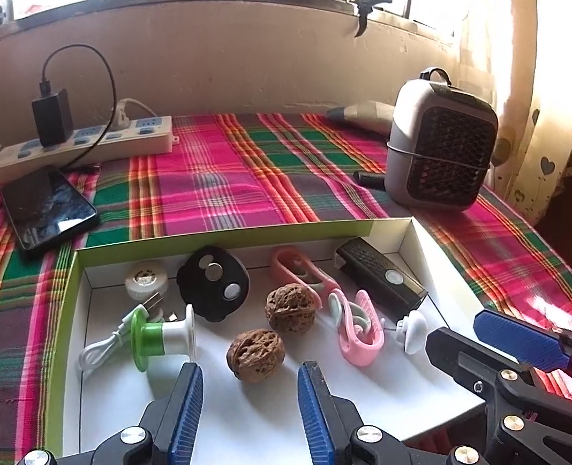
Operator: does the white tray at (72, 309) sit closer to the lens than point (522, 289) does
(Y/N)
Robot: Y
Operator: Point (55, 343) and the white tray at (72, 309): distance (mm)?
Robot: The distance is about 32 millimeters.
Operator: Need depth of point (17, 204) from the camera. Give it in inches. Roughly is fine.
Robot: About 10 inches from the camera.
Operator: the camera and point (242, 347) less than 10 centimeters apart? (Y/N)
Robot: N
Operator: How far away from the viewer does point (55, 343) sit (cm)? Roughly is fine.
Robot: The camera is 12 centimeters from point (55, 343).
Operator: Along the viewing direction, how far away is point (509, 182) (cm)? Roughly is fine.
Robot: Depth: 48 centimeters.
